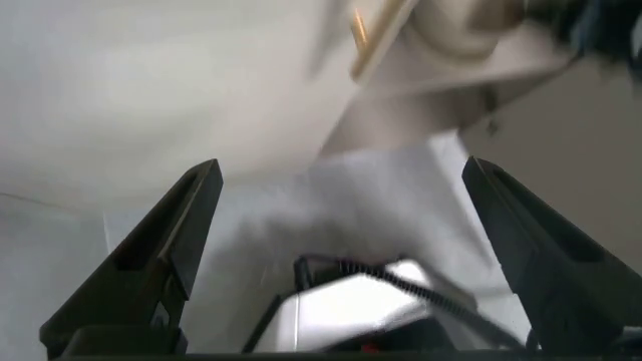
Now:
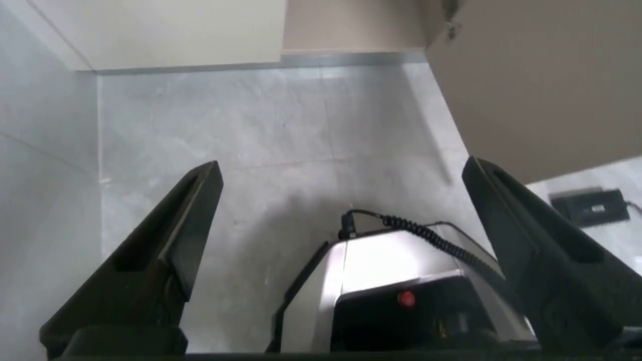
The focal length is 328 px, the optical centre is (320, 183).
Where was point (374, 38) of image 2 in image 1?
[407, 131]
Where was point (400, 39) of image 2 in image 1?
[432, 127]
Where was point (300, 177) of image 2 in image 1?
hidden
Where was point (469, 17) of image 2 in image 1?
[520, 120]
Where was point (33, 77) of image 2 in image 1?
[39, 275]
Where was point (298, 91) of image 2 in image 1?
[323, 187]
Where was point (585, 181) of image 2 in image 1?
hidden
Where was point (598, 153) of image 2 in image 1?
out of view
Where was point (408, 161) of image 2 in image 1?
[446, 247]
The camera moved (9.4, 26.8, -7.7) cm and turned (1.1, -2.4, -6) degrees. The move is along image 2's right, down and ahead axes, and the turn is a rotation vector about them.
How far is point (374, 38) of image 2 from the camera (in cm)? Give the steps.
Match in image 1: (407, 131)
Lens distortion: small
Corrected for the turn = (407, 131) rotated by (-1.1, 2.4, 6) degrees = (426, 147)
Disparity in y = 147 - 38 = 109 px
Pixels from centre = 147 - 183 = -36 px
Depth = (focal length × move down - pixels from centre × move ahead) / disparity = (328 × 26.8 - (-36) × (-7.7)) / 109 = (8790.4 - 277.2) / 109 = 8513.2 / 109 = 78.1 cm
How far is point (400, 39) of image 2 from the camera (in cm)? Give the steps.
Match in image 1: (432, 127)
Lens distortion: small
Corrected for the turn = (432, 127) rotated by (-1.1, 2.4, 6) degrees = (452, 145)
Disparity in y = 145 - 39 = 106 px
Pixels from centre = 145 - 183 = -38 px
Depth = (focal length × move down - pixels from centre × move ahead) / disparity = (328 × 26.8 - (-38) × (-7.7)) / 106 = (8790.4 - 292.6) / 106 = 8497.8 / 106 = 80.2 cm
